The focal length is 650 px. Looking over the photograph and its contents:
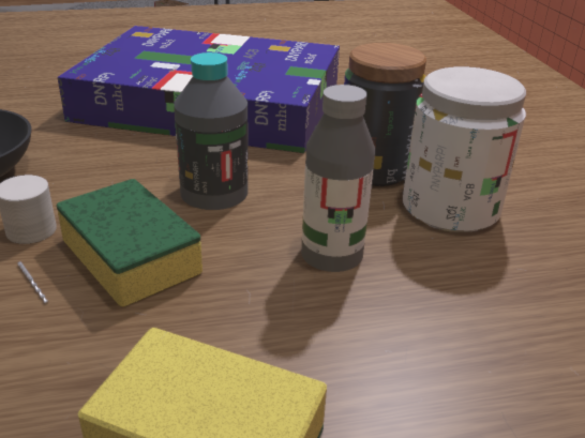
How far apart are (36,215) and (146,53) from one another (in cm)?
31.5

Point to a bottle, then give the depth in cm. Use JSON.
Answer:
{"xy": [211, 136], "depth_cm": 53.4}

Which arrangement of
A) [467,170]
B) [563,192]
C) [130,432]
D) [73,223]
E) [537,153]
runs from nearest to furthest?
[130,432], [73,223], [467,170], [563,192], [537,153]

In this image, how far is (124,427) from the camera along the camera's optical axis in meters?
0.327

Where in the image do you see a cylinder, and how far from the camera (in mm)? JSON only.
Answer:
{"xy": [26, 209], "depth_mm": 504}

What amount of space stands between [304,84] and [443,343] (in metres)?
0.349

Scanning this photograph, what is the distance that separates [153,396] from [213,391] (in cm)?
3.2

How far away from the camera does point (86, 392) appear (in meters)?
0.394

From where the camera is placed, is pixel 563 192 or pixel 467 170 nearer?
pixel 467 170

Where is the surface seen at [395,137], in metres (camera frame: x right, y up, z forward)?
(0.093, 0.073, 0.584)

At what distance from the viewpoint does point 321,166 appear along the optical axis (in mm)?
458

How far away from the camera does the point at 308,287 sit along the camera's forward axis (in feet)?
1.596

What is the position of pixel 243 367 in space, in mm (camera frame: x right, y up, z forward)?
(-28, -84, 364)

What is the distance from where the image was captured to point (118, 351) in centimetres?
42.4

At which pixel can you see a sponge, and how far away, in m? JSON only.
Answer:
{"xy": [130, 240], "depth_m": 0.468}

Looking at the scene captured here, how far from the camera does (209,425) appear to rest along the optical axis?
0.330m

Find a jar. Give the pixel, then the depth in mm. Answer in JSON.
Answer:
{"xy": [388, 102], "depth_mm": 564}

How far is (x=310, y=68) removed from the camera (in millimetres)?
731

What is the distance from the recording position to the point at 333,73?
78.6cm

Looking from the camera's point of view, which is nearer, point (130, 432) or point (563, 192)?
point (130, 432)

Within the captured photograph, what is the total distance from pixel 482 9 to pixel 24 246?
853 mm
